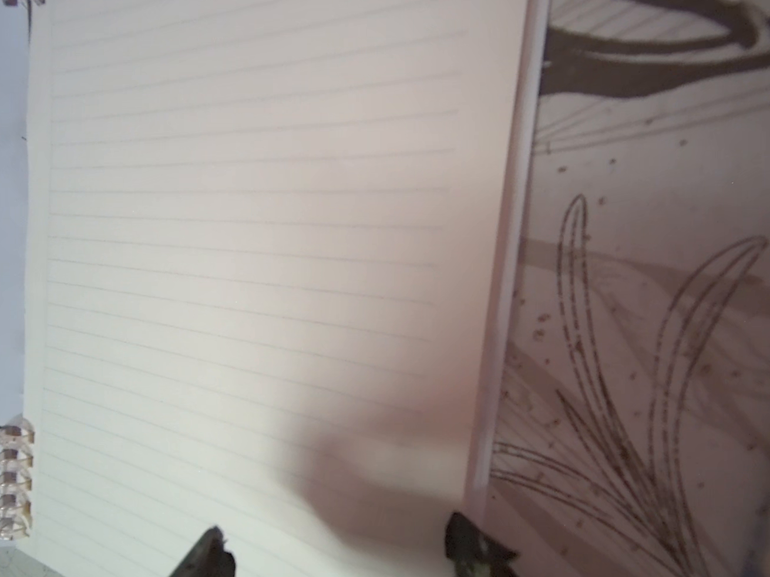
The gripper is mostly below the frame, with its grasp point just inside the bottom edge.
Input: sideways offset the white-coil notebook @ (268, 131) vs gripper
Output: For the white-coil notebook: 0.021 metres left.
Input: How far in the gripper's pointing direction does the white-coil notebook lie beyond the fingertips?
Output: Approx. 0.059 metres.
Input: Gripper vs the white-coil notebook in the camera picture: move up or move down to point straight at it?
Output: Go up.
